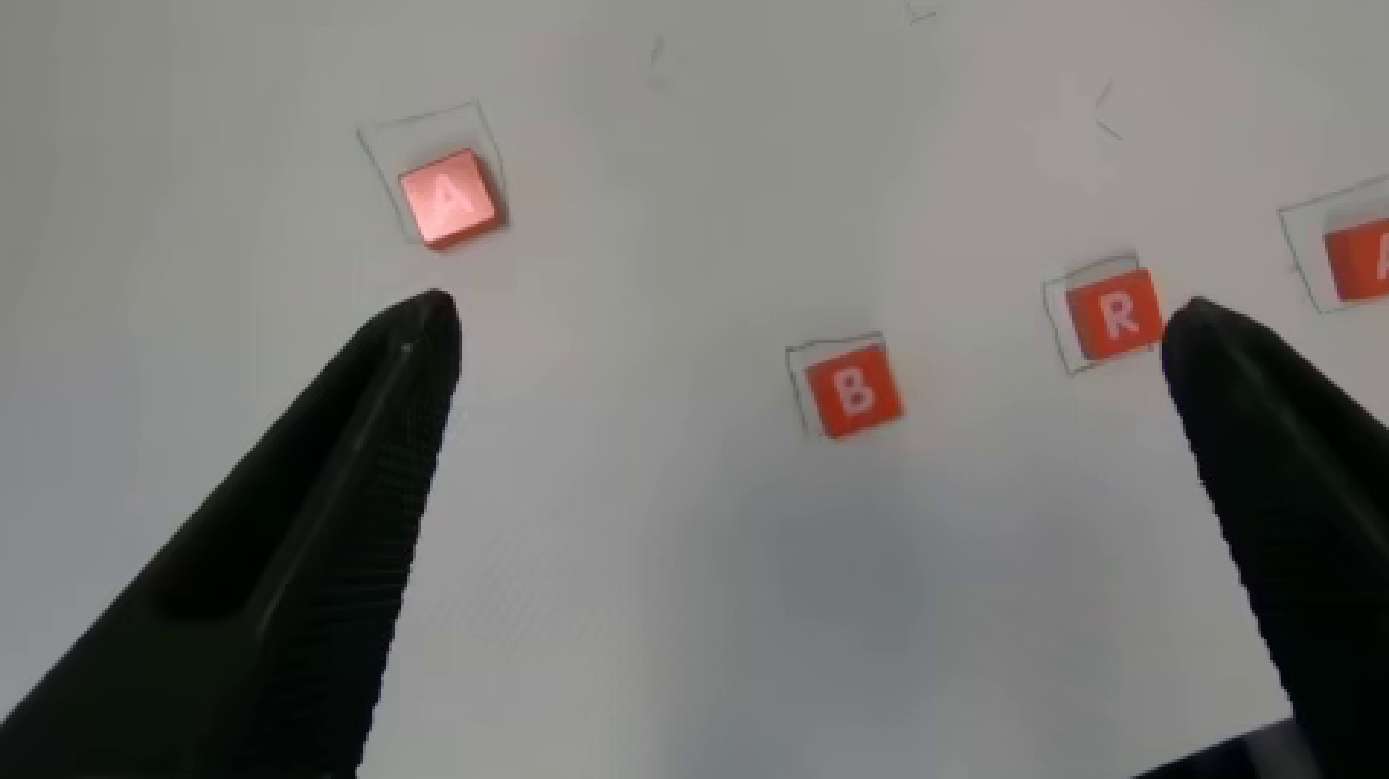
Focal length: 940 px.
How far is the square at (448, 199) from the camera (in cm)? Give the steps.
True size ≈ 3.1 cm
Edges: (411, 214), (487, 185)
Apparent size = √((487 - 411)² + (214 - 185)²) = 81 px
Distance = focal length × true size / apparent size = 940 × 3.1 / 81 = 36.0 cm
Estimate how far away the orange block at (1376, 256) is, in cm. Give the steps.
True size ≈ 3.0 cm
Edges: (1368, 222), (1386, 293)
Apparent size = √((1386 - 1368)² + (293 - 222)²) = 73 px
Distance = focal length × true size / apparent size = 940 × 3.0 / 73 = 38.6 cm
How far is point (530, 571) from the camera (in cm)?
37.1
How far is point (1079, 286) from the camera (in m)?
0.384
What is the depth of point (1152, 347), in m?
0.386
